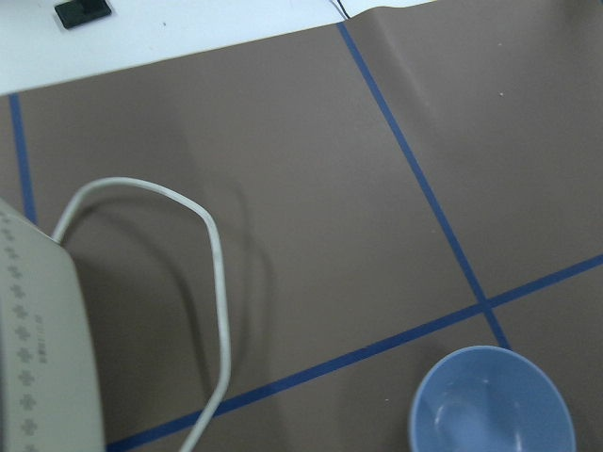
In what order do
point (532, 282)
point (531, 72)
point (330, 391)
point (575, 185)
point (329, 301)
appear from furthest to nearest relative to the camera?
point (531, 72) → point (575, 185) → point (532, 282) → point (329, 301) → point (330, 391)

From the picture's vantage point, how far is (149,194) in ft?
1.486

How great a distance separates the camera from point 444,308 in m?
0.439

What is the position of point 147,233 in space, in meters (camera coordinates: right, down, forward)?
(-0.154, 0.005, 0.438)

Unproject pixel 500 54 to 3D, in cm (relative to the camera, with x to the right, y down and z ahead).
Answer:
(26.2, -22.8, 57.3)

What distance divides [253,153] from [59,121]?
0.698 ft

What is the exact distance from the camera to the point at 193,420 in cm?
37.8

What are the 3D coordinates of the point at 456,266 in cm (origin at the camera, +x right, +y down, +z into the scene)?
(16.2, 4.0, 45.6)

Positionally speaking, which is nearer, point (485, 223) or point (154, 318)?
point (154, 318)

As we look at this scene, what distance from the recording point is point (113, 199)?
1.466 feet

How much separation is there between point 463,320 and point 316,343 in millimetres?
150

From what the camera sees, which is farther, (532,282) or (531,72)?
(531,72)

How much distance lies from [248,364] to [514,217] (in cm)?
32.8

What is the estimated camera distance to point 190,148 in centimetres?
47.7

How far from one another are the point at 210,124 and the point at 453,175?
0.920 feet

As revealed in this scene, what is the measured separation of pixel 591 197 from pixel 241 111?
41.5cm

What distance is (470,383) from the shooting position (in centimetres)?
40.8

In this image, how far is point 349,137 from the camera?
1.648 ft

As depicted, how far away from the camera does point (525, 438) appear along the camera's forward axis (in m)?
0.391

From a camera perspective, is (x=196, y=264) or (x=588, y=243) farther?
(x=588, y=243)

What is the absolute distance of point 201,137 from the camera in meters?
0.484

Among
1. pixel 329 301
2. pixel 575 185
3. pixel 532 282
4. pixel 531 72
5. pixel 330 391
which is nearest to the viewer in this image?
pixel 330 391

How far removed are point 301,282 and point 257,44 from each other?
12.00 inches
